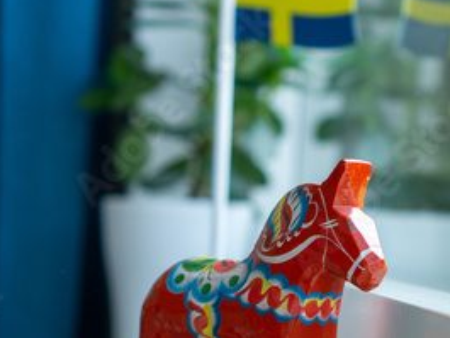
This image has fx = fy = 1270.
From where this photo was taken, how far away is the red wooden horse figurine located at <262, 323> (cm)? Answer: About 60.7 cm
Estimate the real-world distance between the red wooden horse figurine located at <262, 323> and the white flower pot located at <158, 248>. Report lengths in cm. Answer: About 40.4 cm
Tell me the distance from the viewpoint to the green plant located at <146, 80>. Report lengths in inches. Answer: About 44.7 in
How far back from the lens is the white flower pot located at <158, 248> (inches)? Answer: About 39.3 in
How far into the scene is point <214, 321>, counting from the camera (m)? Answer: About 0.622 m
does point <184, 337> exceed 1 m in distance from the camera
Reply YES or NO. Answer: NO
